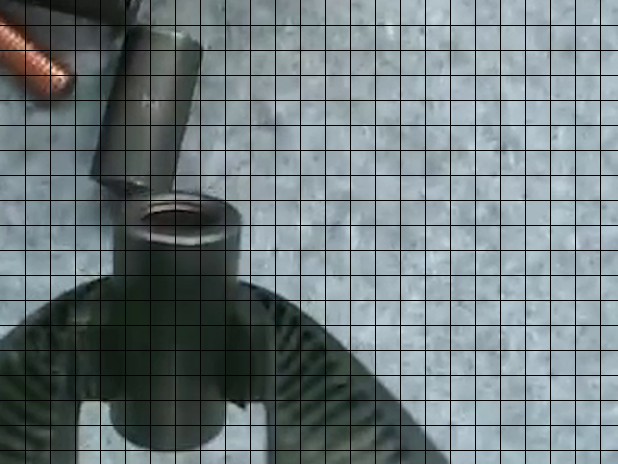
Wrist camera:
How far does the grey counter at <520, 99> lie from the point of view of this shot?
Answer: Roughly 179 mm.
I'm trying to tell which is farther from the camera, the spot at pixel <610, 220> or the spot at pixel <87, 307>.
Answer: The spot at pixel <610, 220> is more distant.
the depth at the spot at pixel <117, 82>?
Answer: Approximately 161 mm.
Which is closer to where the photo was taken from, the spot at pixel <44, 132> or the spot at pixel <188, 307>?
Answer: Pretty sure it's the spot at pixel <188, 307>.
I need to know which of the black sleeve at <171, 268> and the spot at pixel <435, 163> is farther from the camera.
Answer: I think the spot at pixel <435, 163>.
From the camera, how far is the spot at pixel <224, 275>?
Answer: It's about 111 mm away.
